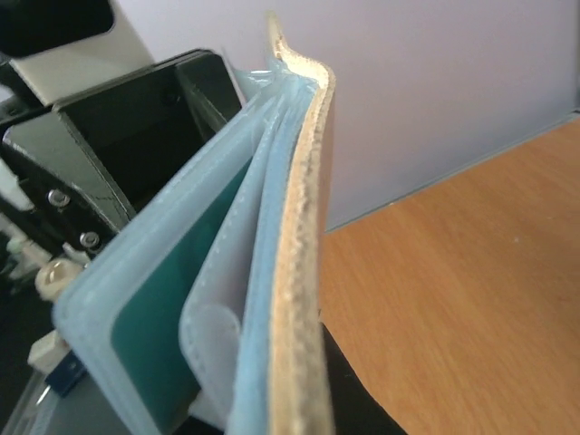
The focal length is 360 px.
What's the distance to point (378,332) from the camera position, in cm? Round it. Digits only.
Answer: 50
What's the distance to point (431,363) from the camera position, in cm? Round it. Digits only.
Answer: 44
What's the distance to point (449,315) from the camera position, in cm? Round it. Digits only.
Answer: 48
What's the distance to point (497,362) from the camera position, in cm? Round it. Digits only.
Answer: 41
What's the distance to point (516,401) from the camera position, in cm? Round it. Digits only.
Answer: 37
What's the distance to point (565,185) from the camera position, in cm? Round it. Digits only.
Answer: 55
